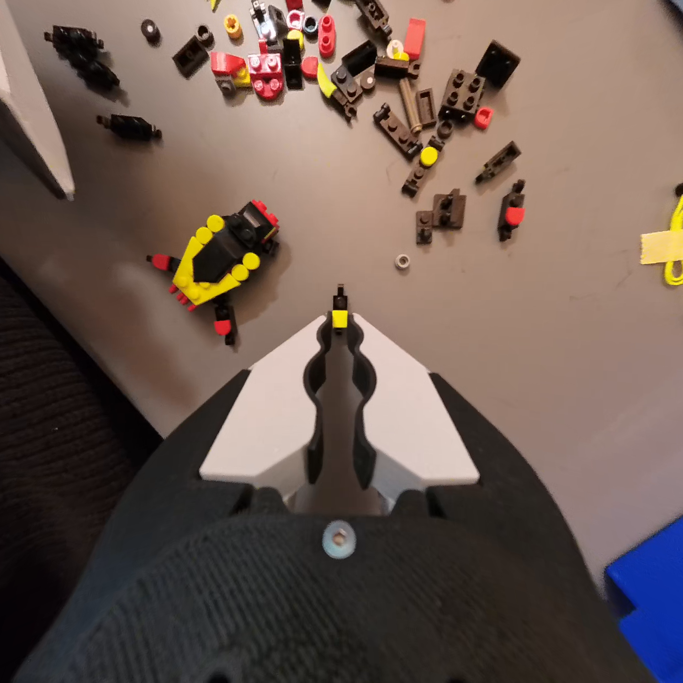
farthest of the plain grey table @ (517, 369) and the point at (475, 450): The plain grey table @ (517, 369)
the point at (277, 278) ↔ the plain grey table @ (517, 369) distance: 14.7 cm
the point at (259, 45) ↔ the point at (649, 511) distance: 33.6 cm
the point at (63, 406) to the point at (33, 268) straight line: 8.6 cm
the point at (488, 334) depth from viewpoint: 16.3 cm
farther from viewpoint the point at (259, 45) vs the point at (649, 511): The point at (649, 511)
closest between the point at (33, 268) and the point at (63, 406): The point at (63, 406)
